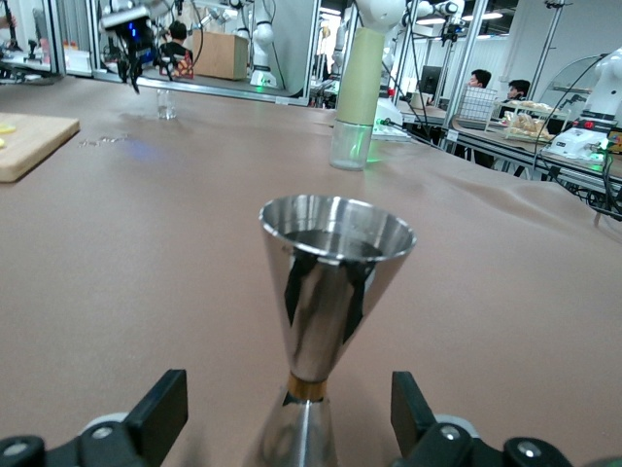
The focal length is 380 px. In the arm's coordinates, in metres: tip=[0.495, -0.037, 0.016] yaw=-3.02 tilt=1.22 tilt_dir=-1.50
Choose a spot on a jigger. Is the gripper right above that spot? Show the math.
Jigger: pixel (333, 272)
Where the gripper would land: (290, 380)
Offset right in the image: about 0.006 m
Offset up in the image: about -0.037 m (measured parallel to the ground, though from here the point appears above the landing spot)
Image right, in the arm's axes = (cos(yaw), sin(yaw)) = (cos(-3.02), sin(-3.02)) = (-0.993, -0.121)
Image up, in the arm's axes = (-sin(yaw), cos(yaw)) = (0.121, -0.993)
Move = offset right * image right + offset up * image up = 0.006 * (-0.993, -0.121) + (-0.037) * (0.121, -0.993) = (-0.010, 0.036) m
Target = tip + move = (0.495, -0.037) + (-0.010, 0.036) = (0.485, -0.001) m
Length of the move = sqrt((-0.010)^2 + 0.036^2) = 0.037 m
Lined up (within 0.02 m)? 0.037 >= 0.02, so no
